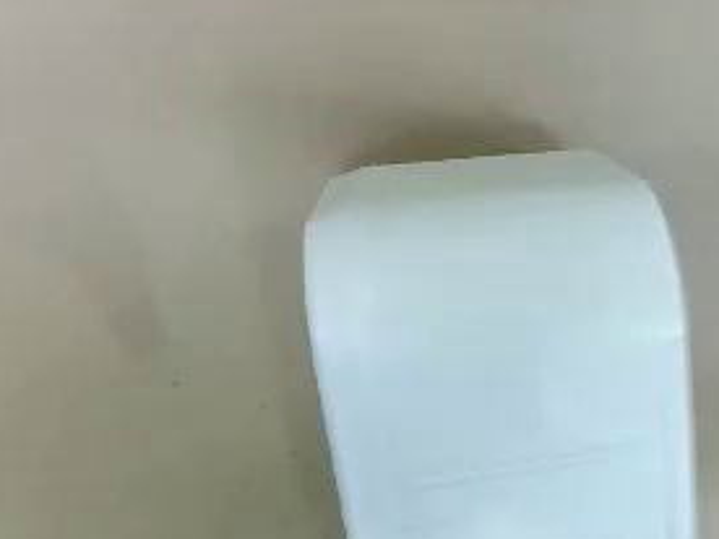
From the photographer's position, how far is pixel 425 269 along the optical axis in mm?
112

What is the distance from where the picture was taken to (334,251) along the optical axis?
115 mm

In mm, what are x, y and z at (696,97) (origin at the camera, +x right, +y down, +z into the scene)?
(65, -34, 174)

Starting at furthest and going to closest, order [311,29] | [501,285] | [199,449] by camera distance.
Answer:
1. [199,449]
2. [311,29]
3. [501,285]

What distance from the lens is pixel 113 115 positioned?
177 mm

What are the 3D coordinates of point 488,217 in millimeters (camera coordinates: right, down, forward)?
(15, -6, 113)

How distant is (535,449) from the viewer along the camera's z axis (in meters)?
0.115

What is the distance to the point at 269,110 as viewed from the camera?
176 mm

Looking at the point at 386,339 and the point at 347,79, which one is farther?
the point at 347,79

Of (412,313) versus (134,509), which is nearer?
(412,313)

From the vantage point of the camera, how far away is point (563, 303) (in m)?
0.111

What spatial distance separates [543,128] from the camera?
176 mm

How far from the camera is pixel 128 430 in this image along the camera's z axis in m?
0.192

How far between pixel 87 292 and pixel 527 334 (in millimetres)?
105

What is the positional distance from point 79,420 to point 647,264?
0.422 ft

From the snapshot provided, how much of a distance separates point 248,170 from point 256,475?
0.209 ft

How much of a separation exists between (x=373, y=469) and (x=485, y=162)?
0.147 feet

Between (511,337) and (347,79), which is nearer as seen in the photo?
(511,337)

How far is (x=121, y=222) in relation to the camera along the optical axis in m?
0.182

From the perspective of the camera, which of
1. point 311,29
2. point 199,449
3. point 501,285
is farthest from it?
point 199,449

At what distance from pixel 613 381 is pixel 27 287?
0.123 m

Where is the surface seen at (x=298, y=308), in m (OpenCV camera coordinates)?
(-0.012, 0.008, 0.185)

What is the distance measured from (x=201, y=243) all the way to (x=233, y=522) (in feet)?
0.200
